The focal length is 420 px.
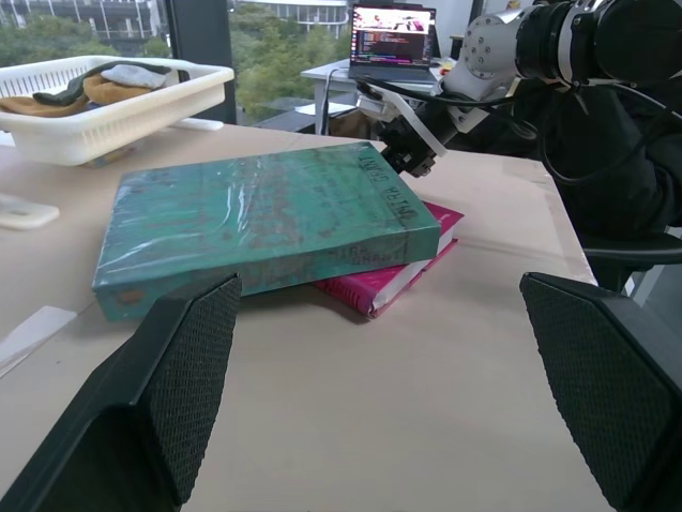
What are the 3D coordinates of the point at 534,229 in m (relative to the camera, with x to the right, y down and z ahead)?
(0.203, -0.027, 0.439)

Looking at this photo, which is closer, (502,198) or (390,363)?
(390,363)

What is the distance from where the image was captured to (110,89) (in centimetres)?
50.6

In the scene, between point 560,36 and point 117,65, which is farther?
point 117,65

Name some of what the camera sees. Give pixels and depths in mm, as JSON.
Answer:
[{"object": "pink book", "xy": [389, 280], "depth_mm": 310}]

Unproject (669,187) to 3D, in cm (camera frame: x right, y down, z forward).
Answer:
(60.6, -12.6, 76.6)

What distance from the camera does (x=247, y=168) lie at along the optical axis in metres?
0.407

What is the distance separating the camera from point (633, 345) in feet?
0.211

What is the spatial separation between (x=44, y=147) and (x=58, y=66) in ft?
1.043

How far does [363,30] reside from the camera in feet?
4.411

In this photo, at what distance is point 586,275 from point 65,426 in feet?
1.336

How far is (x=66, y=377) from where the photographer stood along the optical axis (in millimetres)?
249

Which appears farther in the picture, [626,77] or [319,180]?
[319,180]

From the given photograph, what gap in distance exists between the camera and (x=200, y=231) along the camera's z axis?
0.314 metres

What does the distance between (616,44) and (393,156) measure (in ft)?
0.663

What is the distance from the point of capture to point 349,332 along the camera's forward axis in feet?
0.961

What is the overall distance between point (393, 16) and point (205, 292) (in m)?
1.468

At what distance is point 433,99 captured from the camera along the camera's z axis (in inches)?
15.52
